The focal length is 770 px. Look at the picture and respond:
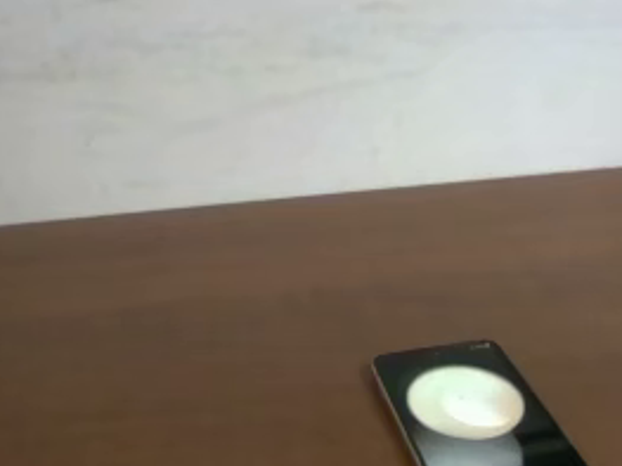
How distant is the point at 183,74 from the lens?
583 millimetres

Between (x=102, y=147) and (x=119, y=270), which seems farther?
(x=102, y=147)

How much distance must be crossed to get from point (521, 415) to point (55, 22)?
0.416m

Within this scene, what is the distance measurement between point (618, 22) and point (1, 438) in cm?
52.7

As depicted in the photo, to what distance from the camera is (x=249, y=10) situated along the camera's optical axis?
1.869 ft

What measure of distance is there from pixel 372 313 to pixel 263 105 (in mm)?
210

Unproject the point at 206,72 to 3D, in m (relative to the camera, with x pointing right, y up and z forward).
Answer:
(-0.079, 0.120, 0.585)

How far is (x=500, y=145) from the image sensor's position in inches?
25.28

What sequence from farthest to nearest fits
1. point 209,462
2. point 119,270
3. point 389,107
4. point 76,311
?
point 389,107, point 119,270, point 76,311, point 209,462

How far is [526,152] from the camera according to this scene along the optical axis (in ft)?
2.123

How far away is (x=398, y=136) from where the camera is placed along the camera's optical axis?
0.626 meters

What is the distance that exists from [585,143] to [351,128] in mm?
196

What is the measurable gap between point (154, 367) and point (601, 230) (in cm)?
33.2

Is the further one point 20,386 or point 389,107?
point 389,107

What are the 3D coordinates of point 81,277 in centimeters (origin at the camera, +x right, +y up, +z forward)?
(-16.1, -3.2, 52.9)

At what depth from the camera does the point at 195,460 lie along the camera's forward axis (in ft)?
1.178

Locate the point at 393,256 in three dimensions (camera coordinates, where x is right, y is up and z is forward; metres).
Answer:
(0.056, -0.017, 0.539)

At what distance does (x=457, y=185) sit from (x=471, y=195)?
24mm

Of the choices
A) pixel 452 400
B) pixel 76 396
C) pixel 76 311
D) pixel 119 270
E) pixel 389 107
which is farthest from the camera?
pixel 389 107

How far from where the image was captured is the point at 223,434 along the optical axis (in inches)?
14.76

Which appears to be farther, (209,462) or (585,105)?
(585,105)

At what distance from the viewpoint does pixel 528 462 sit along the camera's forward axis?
342 millimetres

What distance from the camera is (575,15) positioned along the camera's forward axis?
60.5 cm
